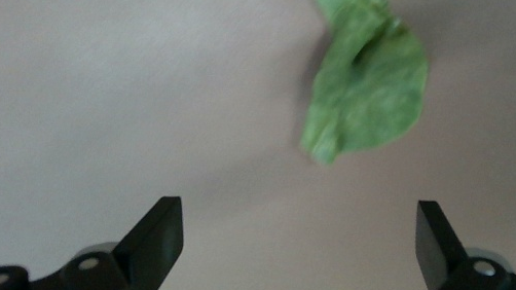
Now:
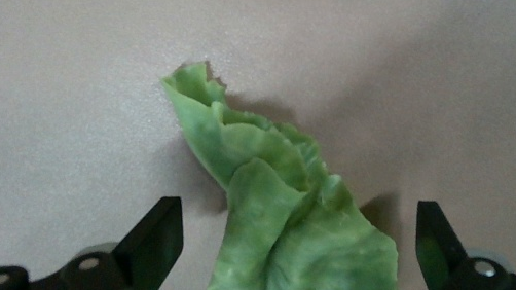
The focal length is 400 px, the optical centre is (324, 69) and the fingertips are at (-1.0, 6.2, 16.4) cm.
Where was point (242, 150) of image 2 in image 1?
out of view
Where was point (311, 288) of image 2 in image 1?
[373, 87]
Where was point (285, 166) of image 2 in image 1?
[371, 6]
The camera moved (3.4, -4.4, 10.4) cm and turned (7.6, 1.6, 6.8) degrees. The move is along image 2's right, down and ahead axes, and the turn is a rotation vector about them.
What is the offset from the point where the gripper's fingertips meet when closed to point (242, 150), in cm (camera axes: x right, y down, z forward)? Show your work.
Match in image 1: out of view, so can't triangulate
Estimated depth ~ 14.7 cm
Right of the camera = (x - centre x) * depth / focal length = (242 - 324) * 14.7 / 400 = -3.0 cm
Down from the camera = (y - centre y) * depth / focal length = (150 - 69) * 14.7 / 400 = 3.0 cm
From the fingertips = (right, down, depth) - fingertips = (-3.0, 3.0, 14.7) - (-1.0, 6.2, 16.4) = (-2.0, -3.2, -1.7) cm
If I closed now, would that point be between the fingertips? no
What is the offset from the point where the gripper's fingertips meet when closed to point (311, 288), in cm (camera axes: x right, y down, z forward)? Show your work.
Match in image 1: (373, 87)
Lens distortion: small
Corrected for the turn = (373, 87) rotated by (-7.6, -1.6, -6.8) degrees = (367, 135)
Parallax in y = 135 - 288 = -153 px
Pixels from centre = 135 - 69 = 66 px
Depth = (focal length * move down - pixels from centre * move ahead) / parallax = (400 * (-4.4) - 66 * 10.4) / (-153) = (-1760 - 686.4) / (-153) = -2446.4 / (-153) = 16.0 cm
Right of the camera = (x - centre x) * depth / focal length = (311 - 324) * 16.0 / 400 = -0.5 cm
Down from the camera = (y - centre y) * depth / focal length = (288 - 69) * 16.0 / 400 = 8.8 cm
From the fingertips = (right, down, depth) - fingertips = (-0.5, 8.8, 16.0) - (-1.0, 6.2, 16.4) = (0.5, 2.6, -0.4) cm
If I closed now, would that point be between the fingertips? no
